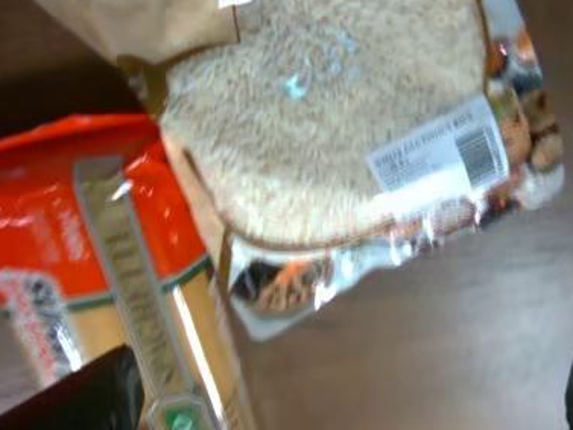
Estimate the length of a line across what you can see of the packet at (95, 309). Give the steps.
Actual span ≈ 8.1 cm
Edge pixels: (18, 340), (210, 264)
Span in pixels = sqrt((210 - 18)^2 + (340 - 264)^2) = 206 px
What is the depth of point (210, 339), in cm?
20.7
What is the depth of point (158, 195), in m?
0.182
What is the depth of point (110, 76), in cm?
19.4
